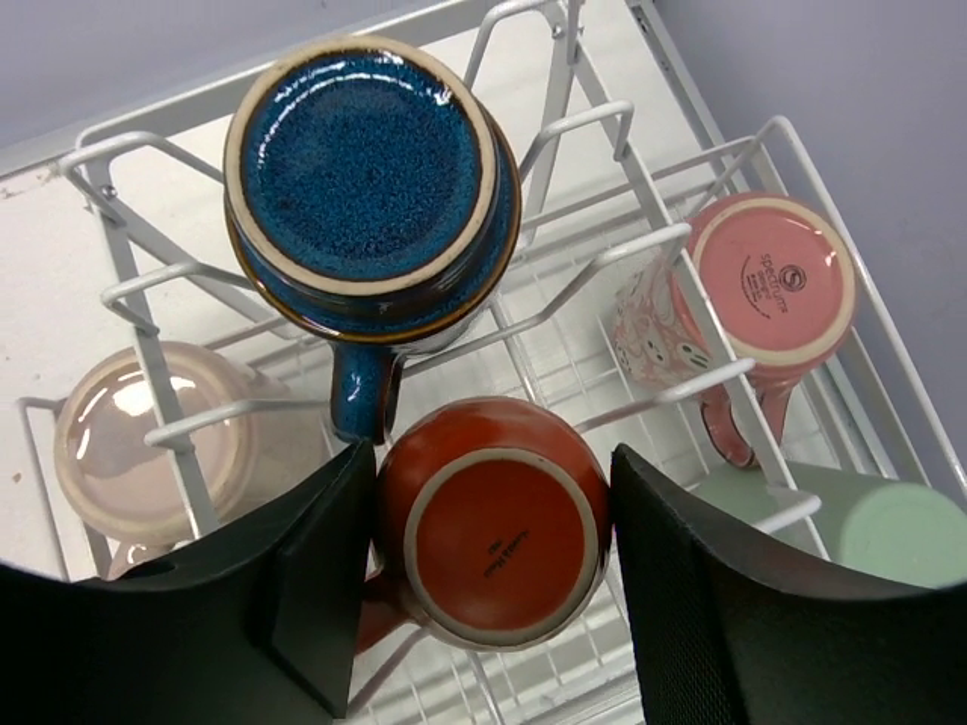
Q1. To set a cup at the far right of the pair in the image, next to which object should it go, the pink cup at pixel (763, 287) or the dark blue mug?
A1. the pink cup

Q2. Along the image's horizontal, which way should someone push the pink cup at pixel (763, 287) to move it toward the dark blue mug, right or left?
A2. left

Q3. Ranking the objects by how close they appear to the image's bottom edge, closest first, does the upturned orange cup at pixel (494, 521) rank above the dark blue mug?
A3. yes

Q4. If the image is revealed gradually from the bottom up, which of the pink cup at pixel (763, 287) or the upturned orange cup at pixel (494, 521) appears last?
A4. the pink cup

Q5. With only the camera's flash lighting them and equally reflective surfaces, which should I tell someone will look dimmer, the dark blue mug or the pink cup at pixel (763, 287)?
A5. the pink cup

